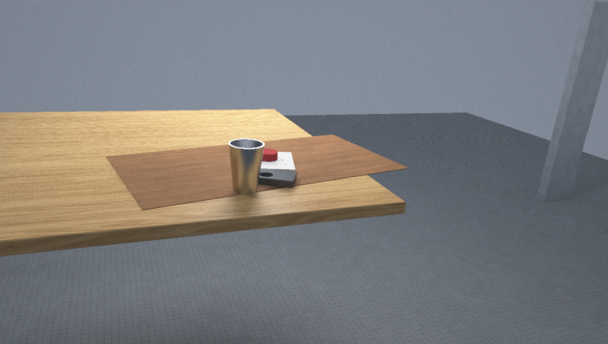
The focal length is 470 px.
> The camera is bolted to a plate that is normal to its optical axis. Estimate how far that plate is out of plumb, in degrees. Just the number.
19
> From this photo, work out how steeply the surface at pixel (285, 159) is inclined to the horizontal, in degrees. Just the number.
0
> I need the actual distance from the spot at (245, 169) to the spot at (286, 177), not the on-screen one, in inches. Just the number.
4.8
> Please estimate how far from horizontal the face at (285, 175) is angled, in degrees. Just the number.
0
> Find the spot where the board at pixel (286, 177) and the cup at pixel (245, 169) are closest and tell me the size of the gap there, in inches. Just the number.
0.5
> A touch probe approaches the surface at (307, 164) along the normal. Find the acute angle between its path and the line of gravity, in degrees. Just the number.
0
